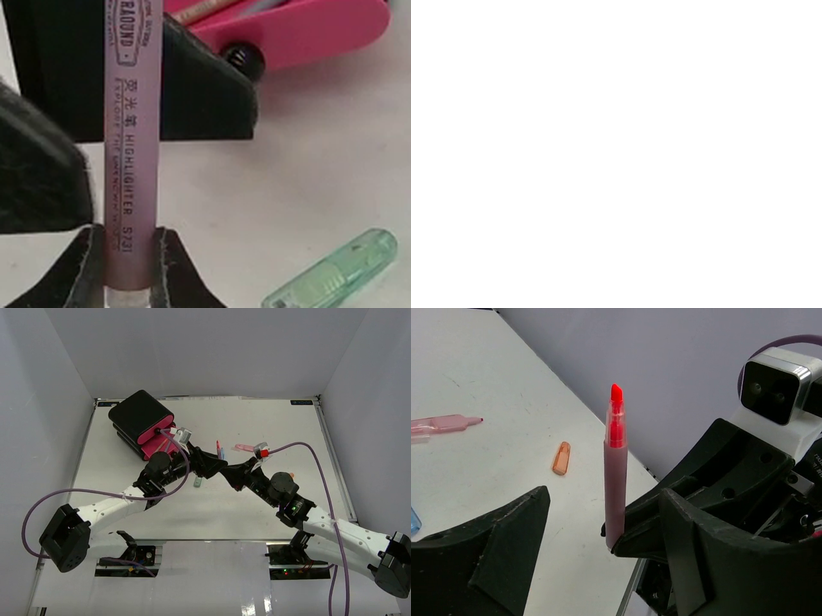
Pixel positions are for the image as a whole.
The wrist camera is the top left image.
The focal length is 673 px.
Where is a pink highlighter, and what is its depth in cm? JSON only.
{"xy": [128, 95], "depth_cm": 13.0}
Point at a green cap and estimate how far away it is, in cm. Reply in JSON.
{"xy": [329, 283], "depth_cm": 37.3}
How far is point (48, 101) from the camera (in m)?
0.197
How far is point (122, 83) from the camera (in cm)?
12.9
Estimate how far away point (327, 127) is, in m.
0.455
